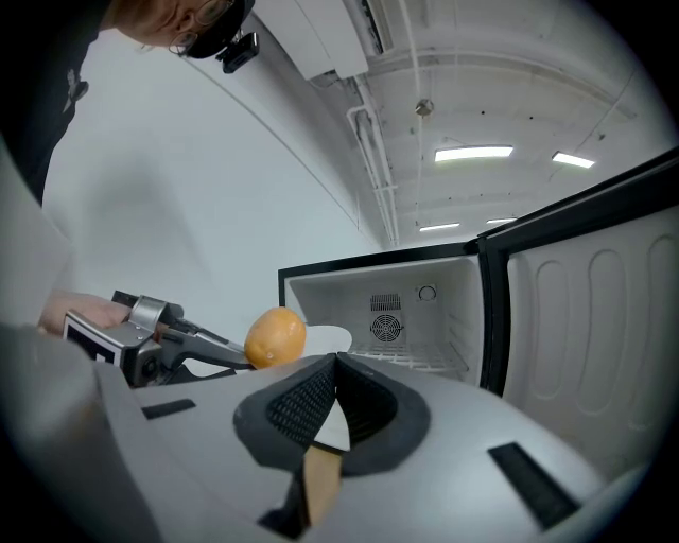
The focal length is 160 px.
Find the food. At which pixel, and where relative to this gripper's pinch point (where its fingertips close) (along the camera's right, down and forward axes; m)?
[275, 335], offset (-0.067, 0.021, 0.063)

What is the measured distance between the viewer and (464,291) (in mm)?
242

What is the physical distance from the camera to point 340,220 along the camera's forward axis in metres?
1.60

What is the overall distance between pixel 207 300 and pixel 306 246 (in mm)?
649

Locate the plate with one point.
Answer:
(327, 340)

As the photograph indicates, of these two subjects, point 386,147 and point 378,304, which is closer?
point 378,304

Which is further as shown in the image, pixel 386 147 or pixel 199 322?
pixel 386 147

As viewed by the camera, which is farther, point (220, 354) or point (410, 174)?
point (410, 174)

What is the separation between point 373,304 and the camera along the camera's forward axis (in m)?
0.46

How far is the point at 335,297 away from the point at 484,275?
1.322 ft

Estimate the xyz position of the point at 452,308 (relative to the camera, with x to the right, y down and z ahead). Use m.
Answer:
(0.258, 0.085, 0.318)

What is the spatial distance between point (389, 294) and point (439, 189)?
3.54 metres

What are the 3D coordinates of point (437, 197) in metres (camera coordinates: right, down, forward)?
(2.186, -1.641, 3.072)

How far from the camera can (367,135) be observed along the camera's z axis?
1.36 m

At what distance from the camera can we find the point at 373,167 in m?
1.78

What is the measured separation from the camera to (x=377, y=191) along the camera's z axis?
7.418ft

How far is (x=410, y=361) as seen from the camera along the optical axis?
0.30 m

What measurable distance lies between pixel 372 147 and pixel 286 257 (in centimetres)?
168.3

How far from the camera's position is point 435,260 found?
0.22 meters
